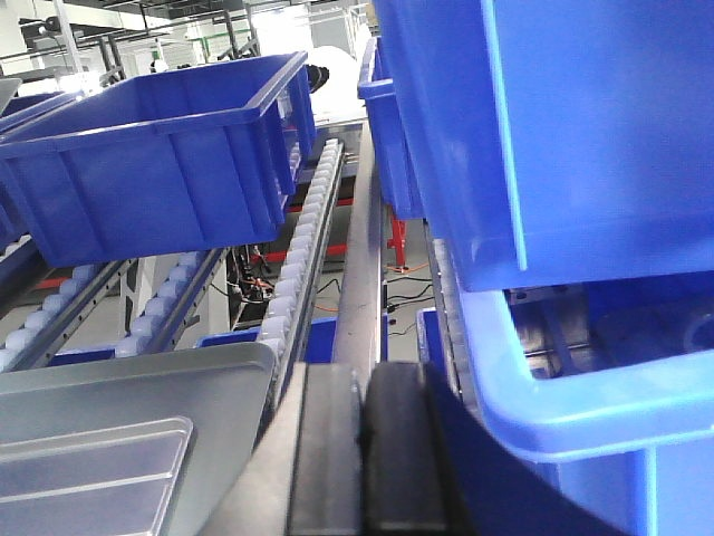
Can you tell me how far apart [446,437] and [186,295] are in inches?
28.59

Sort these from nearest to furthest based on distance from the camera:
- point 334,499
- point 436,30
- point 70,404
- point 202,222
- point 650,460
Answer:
point 334,499, point 650,460, point 436,30, point 70,404, point 202,222

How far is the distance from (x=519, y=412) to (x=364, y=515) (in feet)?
0.386

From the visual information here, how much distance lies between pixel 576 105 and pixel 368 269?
1.347ft

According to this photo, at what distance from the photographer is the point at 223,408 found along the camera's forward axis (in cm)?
42.0

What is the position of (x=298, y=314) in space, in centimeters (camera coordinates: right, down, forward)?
(-6.4, 7.1, 60.8)

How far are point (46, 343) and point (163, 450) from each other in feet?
1.215

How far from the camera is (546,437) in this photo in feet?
0.567

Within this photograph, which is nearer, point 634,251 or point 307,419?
point 307,419

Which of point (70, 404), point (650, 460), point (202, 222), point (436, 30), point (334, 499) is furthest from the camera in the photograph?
point (202, 222)

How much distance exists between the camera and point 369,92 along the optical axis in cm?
59.1

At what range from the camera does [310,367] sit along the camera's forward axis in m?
0.106

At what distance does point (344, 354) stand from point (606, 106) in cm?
30.4

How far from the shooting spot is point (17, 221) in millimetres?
734

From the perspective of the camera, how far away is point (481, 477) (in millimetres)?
75

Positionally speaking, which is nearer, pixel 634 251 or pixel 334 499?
pixel 334 499

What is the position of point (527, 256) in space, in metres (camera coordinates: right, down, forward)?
(0.078, 0.003, 0.254)

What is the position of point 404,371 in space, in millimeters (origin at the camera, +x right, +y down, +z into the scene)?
(9, 23, 105)

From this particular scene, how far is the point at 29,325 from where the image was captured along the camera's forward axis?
687 mm

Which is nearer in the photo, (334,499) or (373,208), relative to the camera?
(334,499)

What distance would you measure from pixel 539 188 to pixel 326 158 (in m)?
0.902

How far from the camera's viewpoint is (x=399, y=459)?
83 mm

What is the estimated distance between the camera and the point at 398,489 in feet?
0.250
